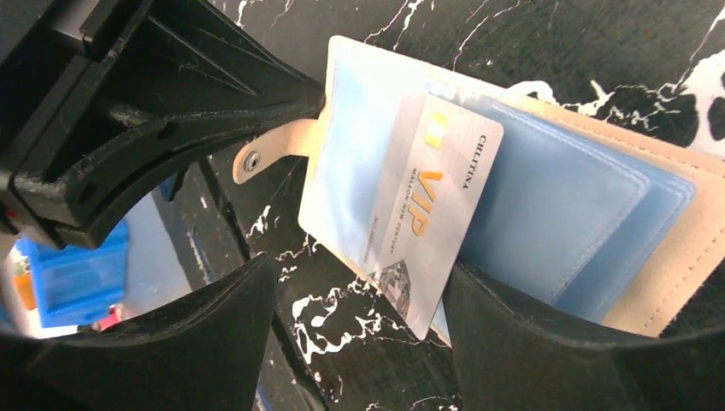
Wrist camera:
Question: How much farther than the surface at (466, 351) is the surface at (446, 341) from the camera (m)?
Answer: 0.047

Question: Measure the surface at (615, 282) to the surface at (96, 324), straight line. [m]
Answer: 0.817

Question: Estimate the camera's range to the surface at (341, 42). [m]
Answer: 0.168

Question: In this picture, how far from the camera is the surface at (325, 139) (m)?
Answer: 0.183

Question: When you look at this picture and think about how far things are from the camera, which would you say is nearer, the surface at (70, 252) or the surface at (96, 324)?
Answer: surface at (70, 252)

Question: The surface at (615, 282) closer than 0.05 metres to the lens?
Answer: No

